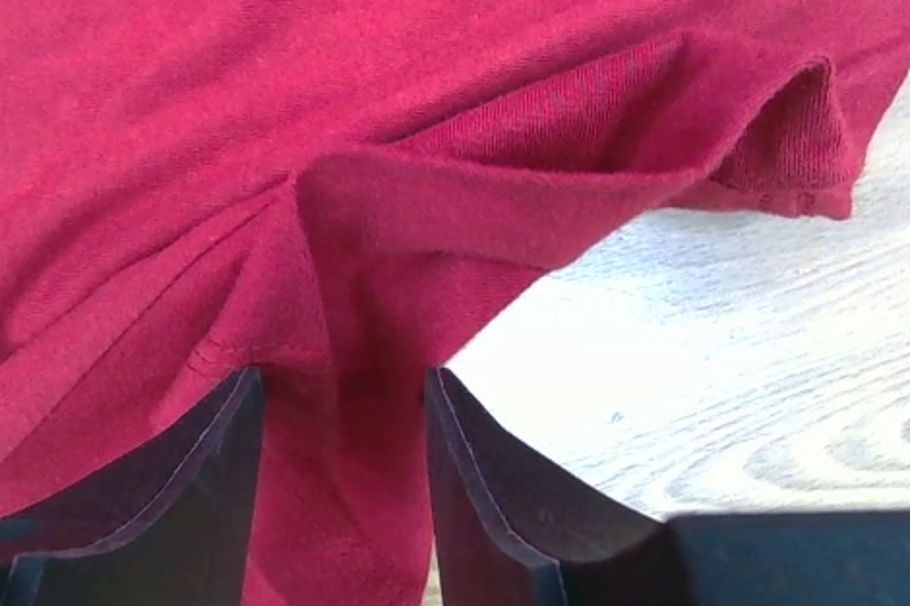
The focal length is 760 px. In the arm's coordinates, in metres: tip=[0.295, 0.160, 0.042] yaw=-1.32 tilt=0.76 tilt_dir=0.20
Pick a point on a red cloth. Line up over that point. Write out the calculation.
Red cloth: at (130, 111)
Spot straight below the gripper: (339, 365)
Gap right in the picture ≈ -0.044 m
Gap up in the picture ≈ 0.057 m
Picture right, in the arm's axes = (cos(yaw), sin(yaw)) = (cos(-1.32), sin(-1.32)) = (0.248, -0.969)
Picture up, in the arm's axes = (-sin(yaw), cos(yaw)) = (0.969, 0.248)
Move = gap right · picture right + gap up · picture up = -0.044 · (0.248, -0.969) + 0.057 · (0.969, 0.248) = (0.044, 0.057) m
Goal = tip + move = (0.295, 0.160) + (0.044, 0.057) = (0.339, 0.217) m
Distance to move = √(0.044² + 0.057²) = 0.072 m
Lined up to begin with (within 0.02 m)? 0.072 ≥ 0.02, so no
